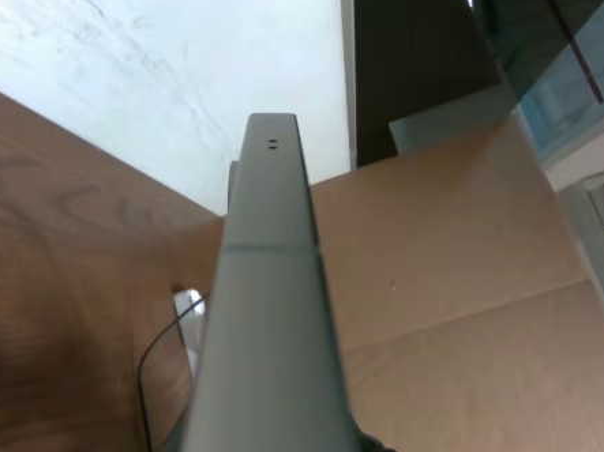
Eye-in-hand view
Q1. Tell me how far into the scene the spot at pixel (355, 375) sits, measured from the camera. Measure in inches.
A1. 40.7 inches

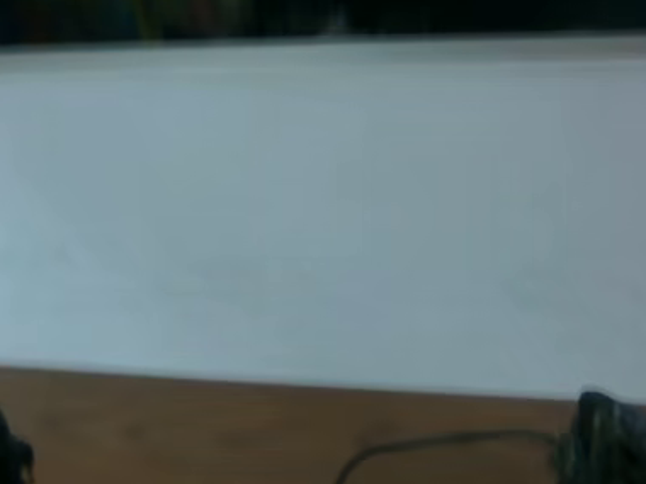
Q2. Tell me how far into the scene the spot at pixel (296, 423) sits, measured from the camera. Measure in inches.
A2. 22.4 inches

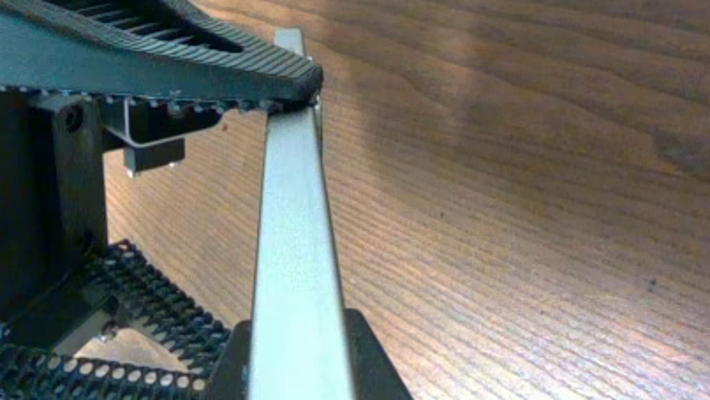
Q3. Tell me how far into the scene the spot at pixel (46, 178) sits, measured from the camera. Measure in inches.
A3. 5.6 inches

